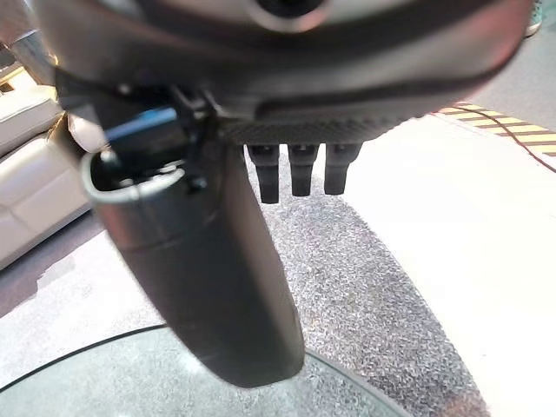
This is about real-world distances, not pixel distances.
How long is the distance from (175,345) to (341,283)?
373 mm

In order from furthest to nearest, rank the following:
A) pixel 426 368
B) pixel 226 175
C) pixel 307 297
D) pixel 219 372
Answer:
pixel 307 297, pixel 426 368, pixel 219 372, pixel 226 175

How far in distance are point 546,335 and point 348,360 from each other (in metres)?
0.255

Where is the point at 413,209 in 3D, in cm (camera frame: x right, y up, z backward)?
(27.8, 1.6, -53.6)

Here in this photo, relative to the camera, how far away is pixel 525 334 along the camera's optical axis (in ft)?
1.132

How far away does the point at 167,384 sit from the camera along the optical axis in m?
0.161

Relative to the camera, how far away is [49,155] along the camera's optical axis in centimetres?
85.7

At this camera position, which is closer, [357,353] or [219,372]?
[219,372]

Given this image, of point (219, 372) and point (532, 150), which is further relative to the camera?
point (532, 150)

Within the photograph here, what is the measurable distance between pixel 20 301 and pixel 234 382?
3.633 feet

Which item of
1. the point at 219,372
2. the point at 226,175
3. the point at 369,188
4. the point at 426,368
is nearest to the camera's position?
the point at 226,175

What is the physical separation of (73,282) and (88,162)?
0.957m

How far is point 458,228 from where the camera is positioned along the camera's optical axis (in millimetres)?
476

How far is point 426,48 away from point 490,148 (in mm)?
699

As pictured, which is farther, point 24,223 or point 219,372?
point 24,223

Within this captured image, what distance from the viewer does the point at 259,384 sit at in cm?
9.5

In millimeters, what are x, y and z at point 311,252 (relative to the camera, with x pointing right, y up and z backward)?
(73, -74, -558)

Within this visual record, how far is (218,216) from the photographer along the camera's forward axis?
0.067 m

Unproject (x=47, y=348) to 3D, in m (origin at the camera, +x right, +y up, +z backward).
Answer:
(-0.574, -0.328, -0.657)

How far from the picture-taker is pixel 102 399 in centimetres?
17.1

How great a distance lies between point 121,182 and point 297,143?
0.044m

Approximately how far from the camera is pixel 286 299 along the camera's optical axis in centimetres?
9.9

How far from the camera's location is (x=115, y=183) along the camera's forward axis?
0.197 ft
